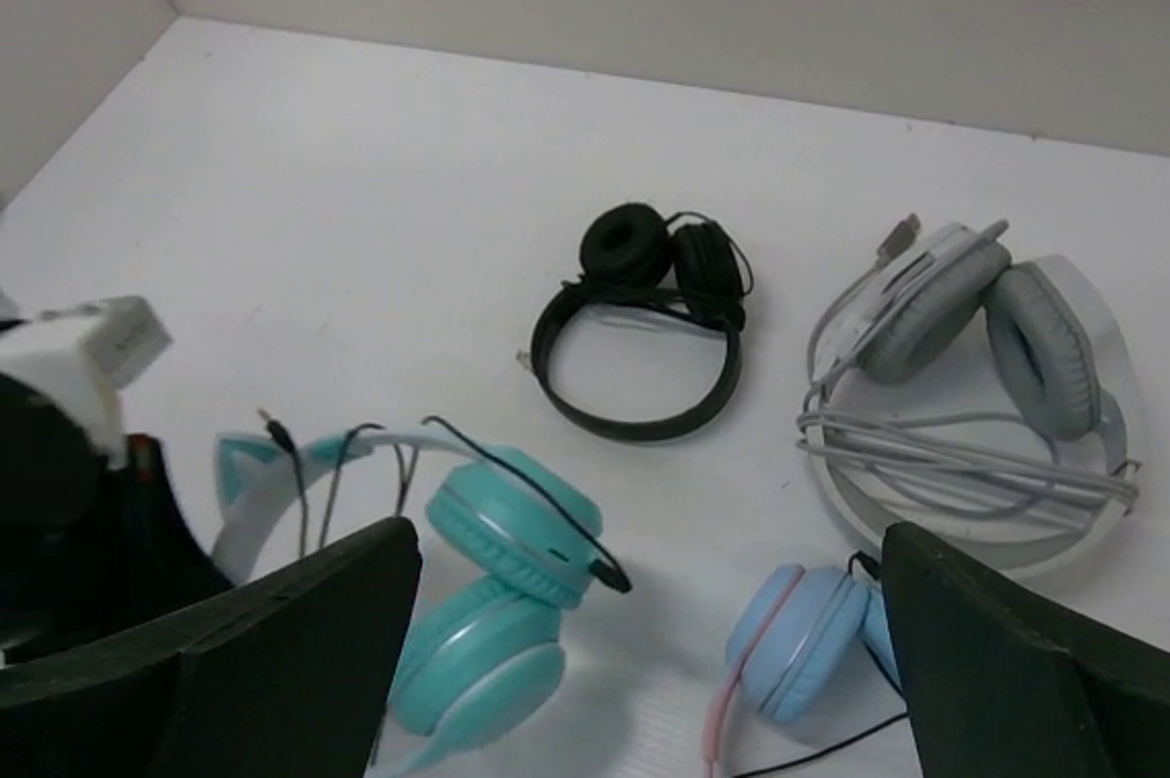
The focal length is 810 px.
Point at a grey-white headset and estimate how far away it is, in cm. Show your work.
Pixel: (1010, 480)
Opposite edges: (809, 371), (1141, 418)
Span in pixels = sqrt((1141 - 809)^2 + (418 - 371)^2) = 335 px
Actual span: about 18.9 cm
Distance = focal length * actual span / span in pixels = 810 * 18.9 / 335 = 45.7 cm
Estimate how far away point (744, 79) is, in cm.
69.1
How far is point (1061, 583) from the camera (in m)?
0.479
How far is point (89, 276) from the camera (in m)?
0.675
